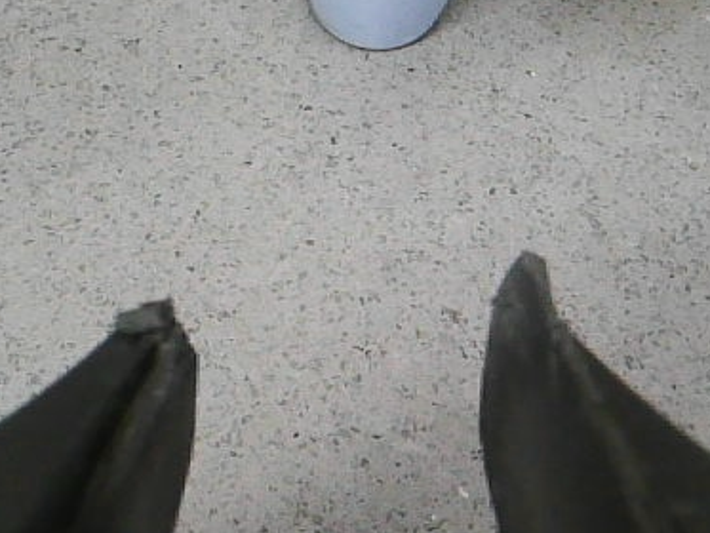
Out of the surface at column 286, row 78 and the surface at column 653, row 444, the one further from the camera is the surface at column 286, row 78.
Measured point to point, the surface at column 690, row 157 and the surface at column 670, row 191 are 0.019 metres apart.
From the lens, the surface at column 670, row 191 is about 0.346 metres away.
The estimated depth of the surface at column 690, row 157 from the camera is 0.354 metres.
The camera's distance to the surface at column 366, row 360 comes out to 0.309 metres.
